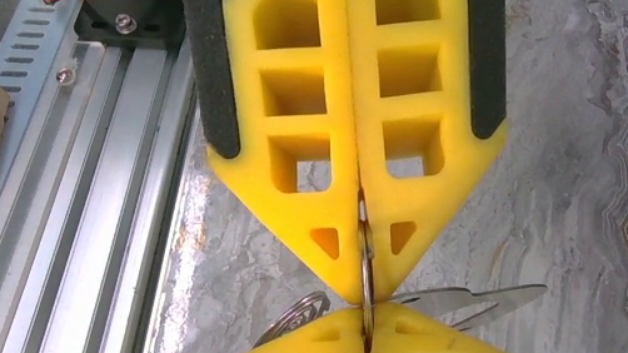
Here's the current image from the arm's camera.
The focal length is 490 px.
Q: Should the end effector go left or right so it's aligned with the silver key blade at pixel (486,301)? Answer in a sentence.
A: To reach the silver key blade at pixel (486,301), the hand has to go right.
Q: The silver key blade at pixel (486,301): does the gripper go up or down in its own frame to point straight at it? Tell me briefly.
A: It's down.
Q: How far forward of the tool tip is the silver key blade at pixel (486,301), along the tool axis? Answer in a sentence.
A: To be level with the silver key blade at pixel (486,301), the gripper must still advance 0.130 m.
